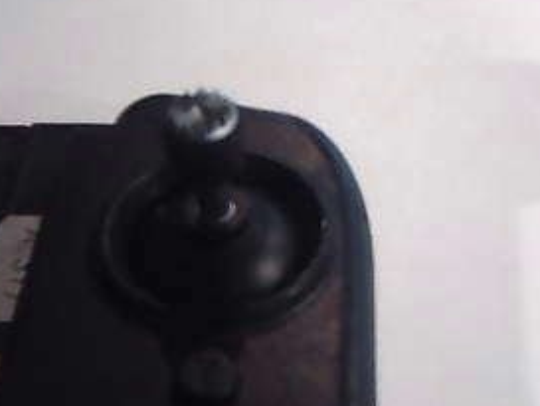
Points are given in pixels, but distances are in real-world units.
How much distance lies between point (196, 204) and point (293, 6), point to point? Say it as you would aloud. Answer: four inches
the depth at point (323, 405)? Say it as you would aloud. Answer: four inches
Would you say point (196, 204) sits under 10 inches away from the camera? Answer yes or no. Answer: yes
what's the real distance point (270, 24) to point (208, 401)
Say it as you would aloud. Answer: five inches
